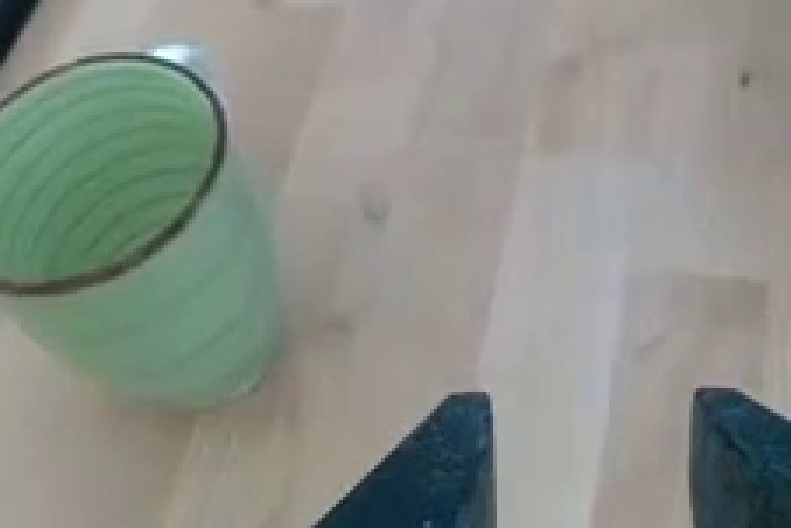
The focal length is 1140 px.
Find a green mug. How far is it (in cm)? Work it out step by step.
Location: (36, 204)
Opposite edges: (43, 75), (179, 408)
Apparent span = sqrt((179 - 43)**2 + (408 - 75)**2) = 360 px
Actual span ~ 11.4 cm
Distance = focal length * actual span / apparent span = 1140 * 11.4 / 360 = 36.1 cm
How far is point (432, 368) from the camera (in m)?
0.391
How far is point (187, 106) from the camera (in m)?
0.350
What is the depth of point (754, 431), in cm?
9.5
